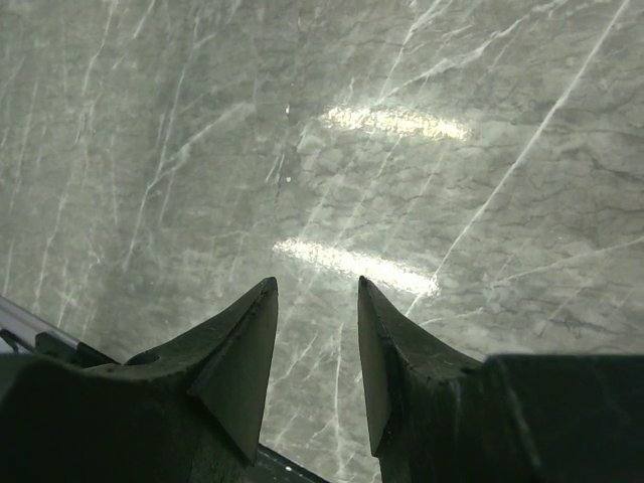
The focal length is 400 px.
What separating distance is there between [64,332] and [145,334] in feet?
0.552

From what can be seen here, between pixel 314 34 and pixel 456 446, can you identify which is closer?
pixel 456 446

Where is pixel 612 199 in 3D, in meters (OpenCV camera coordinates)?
(0.164, -0.023, 0.227)

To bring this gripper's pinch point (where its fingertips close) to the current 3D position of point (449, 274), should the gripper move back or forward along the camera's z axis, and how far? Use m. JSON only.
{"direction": "forward", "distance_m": 0.127}

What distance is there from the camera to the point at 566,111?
0.232 m

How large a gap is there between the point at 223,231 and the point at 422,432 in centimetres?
33.2

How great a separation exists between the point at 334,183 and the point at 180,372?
25.5 centimetres

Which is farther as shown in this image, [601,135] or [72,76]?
[72,76]

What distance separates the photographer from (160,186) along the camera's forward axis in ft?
1.311

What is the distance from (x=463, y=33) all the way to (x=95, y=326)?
50.4 centimetres

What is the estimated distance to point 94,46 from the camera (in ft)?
1.383

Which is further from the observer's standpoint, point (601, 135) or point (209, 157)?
point (209, 157)

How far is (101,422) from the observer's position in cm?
4.4

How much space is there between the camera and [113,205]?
0.439m

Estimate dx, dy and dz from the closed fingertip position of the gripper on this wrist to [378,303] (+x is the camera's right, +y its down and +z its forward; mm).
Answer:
(20, 0, -33)

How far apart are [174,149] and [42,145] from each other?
235 millimetres

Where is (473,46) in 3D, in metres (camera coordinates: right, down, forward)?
(0.092, -0.123, 0.251)

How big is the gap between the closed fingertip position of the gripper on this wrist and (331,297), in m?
0.175

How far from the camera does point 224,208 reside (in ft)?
1.193

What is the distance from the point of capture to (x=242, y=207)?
1.161 feet

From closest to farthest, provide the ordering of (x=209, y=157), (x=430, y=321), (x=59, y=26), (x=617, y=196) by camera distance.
(x=617, y=196), (x=430, y=321), (x=209, y=157), (x=59, y=26)

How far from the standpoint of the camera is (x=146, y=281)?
429 mm

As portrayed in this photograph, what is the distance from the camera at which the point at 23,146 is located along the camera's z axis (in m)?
0.511

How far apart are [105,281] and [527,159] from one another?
45.8 centimetres

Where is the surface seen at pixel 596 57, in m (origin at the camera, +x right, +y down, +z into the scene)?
(0.151, -0.103, 0.222)

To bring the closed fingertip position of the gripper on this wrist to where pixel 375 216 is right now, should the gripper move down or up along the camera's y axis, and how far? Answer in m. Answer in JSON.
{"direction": "up", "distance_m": 0.035}

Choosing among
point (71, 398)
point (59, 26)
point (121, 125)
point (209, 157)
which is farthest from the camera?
point (59, 26)
